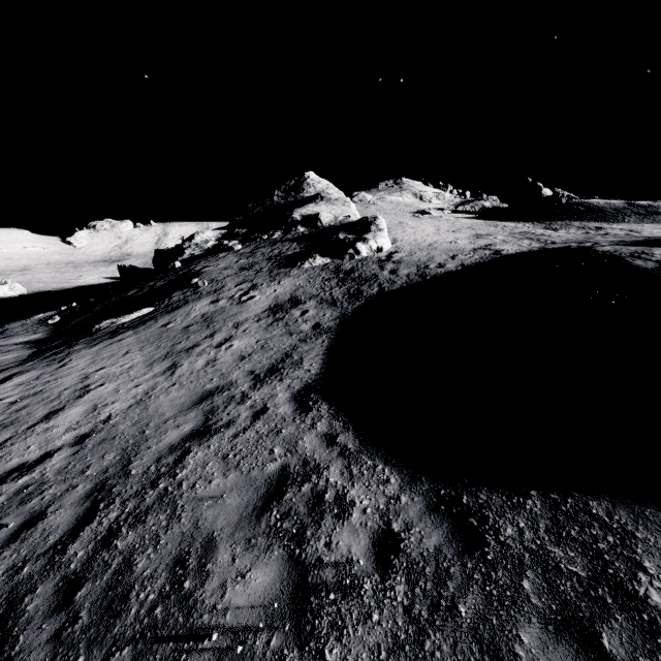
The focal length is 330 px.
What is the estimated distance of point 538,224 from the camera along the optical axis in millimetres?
34656

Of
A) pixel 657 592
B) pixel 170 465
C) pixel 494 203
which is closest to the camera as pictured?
pixel 657 592

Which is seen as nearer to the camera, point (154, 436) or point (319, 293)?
point (154, 436)

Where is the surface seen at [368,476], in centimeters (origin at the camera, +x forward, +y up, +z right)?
(532, -235, 61)

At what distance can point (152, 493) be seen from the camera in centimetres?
562

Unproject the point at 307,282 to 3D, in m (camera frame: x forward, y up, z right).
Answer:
(19.19, 2.79, -1.35)

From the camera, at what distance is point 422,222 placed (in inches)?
1372

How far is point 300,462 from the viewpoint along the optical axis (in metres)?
5.82

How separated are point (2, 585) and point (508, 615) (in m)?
6.43

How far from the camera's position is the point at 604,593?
3275 millimetres

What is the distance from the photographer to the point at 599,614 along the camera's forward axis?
3137 millimetres

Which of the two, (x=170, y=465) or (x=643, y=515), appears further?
(x=170, y=465)

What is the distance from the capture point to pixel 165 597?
4.00m

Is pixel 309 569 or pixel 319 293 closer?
pixel 309 569

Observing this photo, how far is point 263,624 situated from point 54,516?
14.3 ft

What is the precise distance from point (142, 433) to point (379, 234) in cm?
2154

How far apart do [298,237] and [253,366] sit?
2415 cm

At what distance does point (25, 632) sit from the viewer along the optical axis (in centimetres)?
393

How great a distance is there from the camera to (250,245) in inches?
1289

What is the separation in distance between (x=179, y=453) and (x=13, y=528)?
2.61 m

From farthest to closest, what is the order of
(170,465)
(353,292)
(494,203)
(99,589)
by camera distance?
1. (494,203)
2. (353,292)
3. (170,465)
4. (99,589)

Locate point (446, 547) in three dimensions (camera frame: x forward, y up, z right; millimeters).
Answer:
(4039, -2657, 1420)

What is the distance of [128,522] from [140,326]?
12.5m
